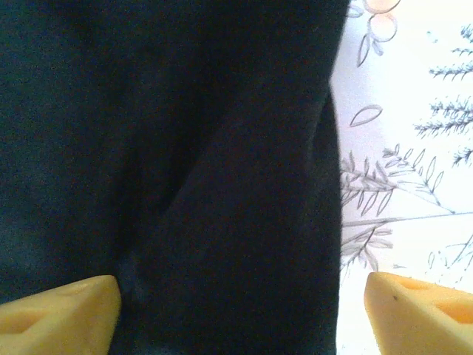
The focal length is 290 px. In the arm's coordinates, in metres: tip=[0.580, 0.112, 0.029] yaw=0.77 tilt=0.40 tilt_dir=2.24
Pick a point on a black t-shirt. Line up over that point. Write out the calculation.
Black t-shirt: at (170, 148)
Going straight down, the gripper lands at: (242, 284)
Gap right in the image ≈ -0.023 m
Gap up in the image ≈ 0.046 m
Image right, in the arm's axes = (cos(yaw), sin(yaw)) = (cos(0.77), sin(0.77)) = (0.718, 0.696)
Image up, in the arm's axes = (-sin(yaw), cos(yaw)) = (-0.696, 0.718)
Move = gap right × image right + gap up × image up = -0.023 × (0.718, 0.696) + 0.046 × (-0.696, 0.718) = (-0.049, 0.017) m
New position = tip + move = (0.580, 0.112) + (-0.049, 0.017) = (0.531, 0.129) m
Length of the move = √((-0.049)² + 0.017²) = 0.052 m
Already lined up (within 0.02 m)? 0.052 ≥ 0.02, so no
